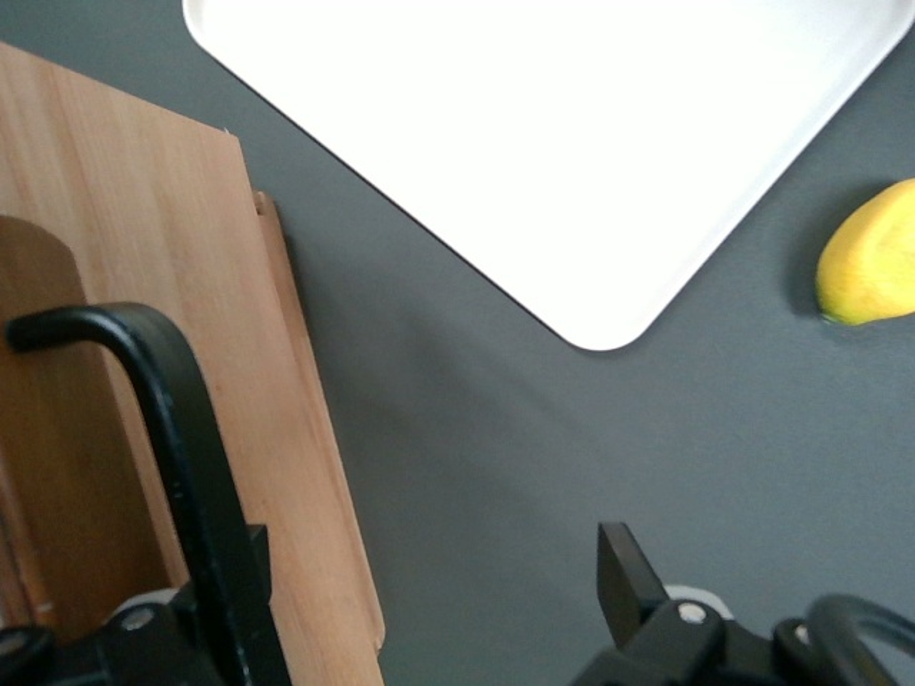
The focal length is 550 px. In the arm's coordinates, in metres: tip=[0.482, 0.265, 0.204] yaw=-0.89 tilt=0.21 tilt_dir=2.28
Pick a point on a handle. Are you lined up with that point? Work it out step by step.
Handle: at (172, 415)
Spot straight below the gripper: (519, 378)
Gap right in the image ≈ -0.036 m
Gap up in the image ≈ 0.046 m (as if seen from straight overhead; perspective puts the point's pixel below the landing spot)
Image right, in the arm's axes = (cos(yaw), sin(yaw)) = (cos(-0.89), sin(-0.89)) = (0.629, -0.777)
Image up, in the arm's axes = (-sin(yaw), cos(yaw)) = (0.777, 0.629)
Move = gap right × image right + gap up × image up = -0.036 × (0.629, -0.777) + 0.046 × (0.777, 0.629) = (0.013, 0.057) m
Target = tip + move = (0.482, 0.265) + (0.013, 0.057) = (0.495, 0.322) m
Length of the move = √(0.013² + 0.057²) = 0.058 m
Lined up (within 0.02 m)? 0.058 ≥ 0.02, so no
